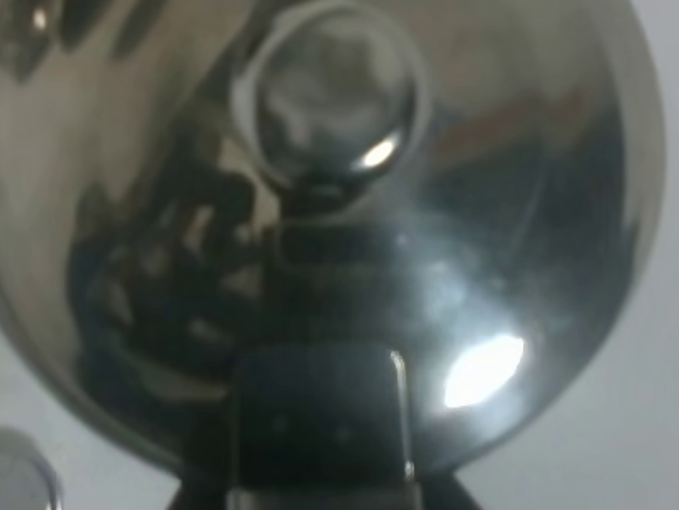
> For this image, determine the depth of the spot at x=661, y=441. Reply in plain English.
415 mm or so.
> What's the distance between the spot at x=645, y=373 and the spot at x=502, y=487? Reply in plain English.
Straight line: 83 mm.
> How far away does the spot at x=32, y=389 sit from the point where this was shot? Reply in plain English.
254 mm, roughly.
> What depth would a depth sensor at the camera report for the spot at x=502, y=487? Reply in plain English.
Its depth is about 446 mm.
